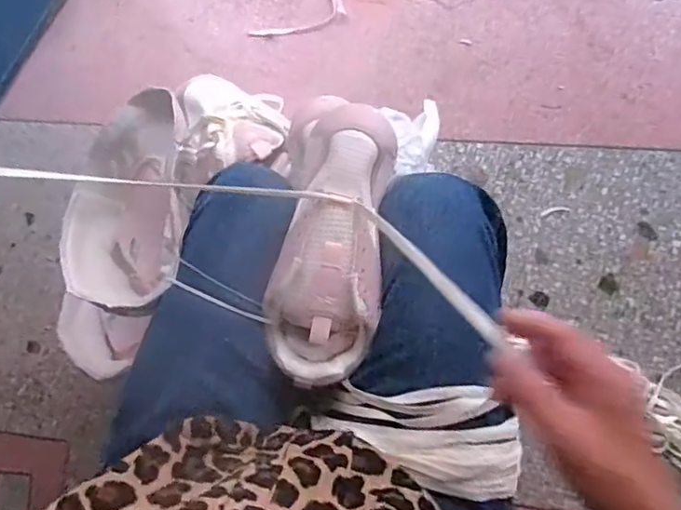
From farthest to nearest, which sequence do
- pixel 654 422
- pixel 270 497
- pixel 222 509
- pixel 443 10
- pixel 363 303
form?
pixel 443 10 → pixel 654 422 → pixel 363 303 → pixel 270 497 → pixel 222 509

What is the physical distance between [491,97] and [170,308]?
69.6 cm

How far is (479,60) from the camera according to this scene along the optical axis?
3.253ft

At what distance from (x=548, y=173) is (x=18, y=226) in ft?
3.036

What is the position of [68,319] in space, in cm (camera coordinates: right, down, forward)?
(-35.8, 8.5, 73.2)

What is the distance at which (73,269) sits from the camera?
566 mm

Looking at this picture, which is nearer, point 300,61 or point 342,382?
point 342,382

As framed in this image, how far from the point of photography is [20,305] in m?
0.999

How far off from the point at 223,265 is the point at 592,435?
1.012ft

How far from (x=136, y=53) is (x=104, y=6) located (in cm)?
12.8

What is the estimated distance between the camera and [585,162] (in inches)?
38.27

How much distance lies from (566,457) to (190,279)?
1.046ft

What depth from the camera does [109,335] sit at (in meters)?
0.777

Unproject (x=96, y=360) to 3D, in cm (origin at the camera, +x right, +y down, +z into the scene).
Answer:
(-31.6, 13.6, 72.9)

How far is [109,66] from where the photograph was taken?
996mm

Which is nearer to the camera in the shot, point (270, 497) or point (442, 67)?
point (270, 497)

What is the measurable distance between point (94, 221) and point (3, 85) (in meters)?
0.611

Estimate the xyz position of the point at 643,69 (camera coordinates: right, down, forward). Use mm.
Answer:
(504, -316, 1009)

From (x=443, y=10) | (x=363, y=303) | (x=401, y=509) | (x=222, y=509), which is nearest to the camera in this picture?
(x=222, y=509)

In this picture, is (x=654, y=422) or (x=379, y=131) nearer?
(x=379, y=131)

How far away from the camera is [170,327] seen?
0.512 m

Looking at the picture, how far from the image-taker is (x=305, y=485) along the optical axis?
39.6cm

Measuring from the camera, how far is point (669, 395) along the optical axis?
3.056ft
